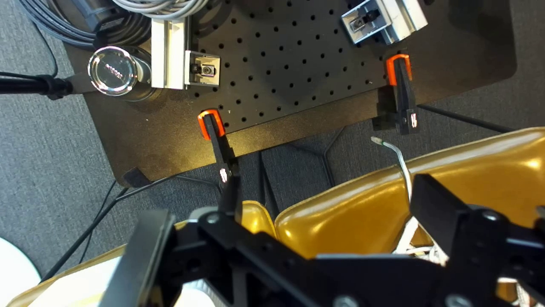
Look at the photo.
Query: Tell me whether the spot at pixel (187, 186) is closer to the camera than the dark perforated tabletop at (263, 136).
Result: no
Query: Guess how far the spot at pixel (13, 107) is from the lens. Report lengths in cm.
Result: around 122 cm
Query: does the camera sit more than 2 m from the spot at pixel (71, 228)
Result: no
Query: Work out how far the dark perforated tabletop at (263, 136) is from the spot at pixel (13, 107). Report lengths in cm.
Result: around 126 cm
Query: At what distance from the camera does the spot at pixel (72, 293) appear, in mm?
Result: around 429 mm
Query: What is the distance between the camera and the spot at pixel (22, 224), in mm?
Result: around 1315 mm
